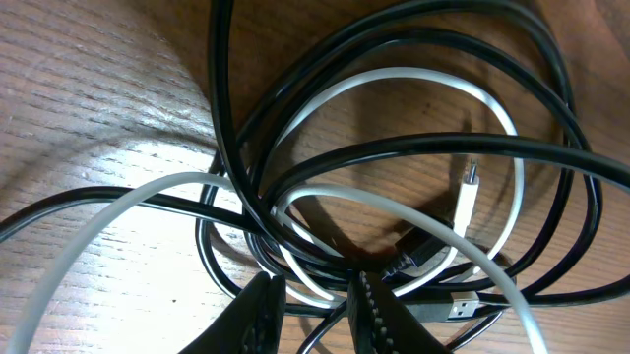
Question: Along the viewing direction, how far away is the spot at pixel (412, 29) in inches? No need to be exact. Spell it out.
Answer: four inches

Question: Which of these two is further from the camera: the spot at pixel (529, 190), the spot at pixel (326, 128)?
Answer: the spot at pixel (529, 190)

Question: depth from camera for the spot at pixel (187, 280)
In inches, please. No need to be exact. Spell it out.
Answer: five inches

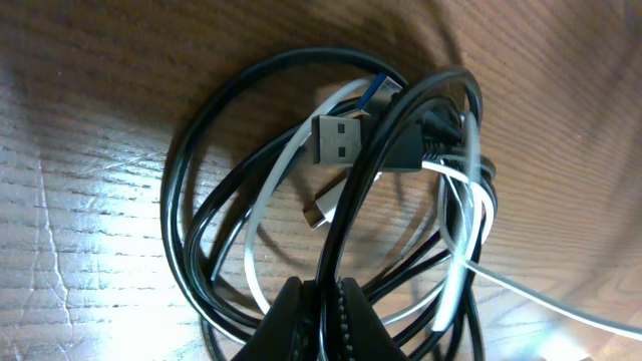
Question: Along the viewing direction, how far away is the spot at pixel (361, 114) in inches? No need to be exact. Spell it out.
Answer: four inches

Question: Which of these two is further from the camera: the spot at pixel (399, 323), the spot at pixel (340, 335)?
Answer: the spot at pixel (399, 323)

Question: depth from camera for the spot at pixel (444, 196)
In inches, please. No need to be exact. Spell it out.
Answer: six inches

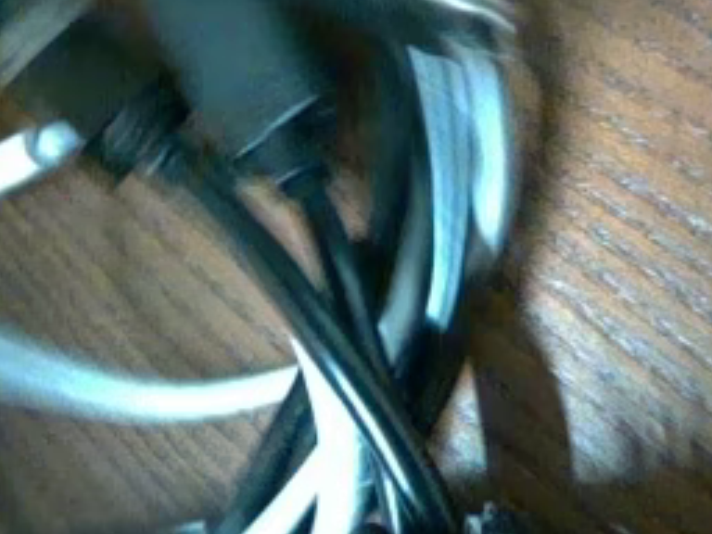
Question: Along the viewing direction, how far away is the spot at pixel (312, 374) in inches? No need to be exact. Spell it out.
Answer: four inches

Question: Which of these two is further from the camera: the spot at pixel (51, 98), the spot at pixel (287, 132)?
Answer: the spot at pixel (51, 98)

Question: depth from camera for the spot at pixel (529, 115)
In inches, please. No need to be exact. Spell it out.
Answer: four inches

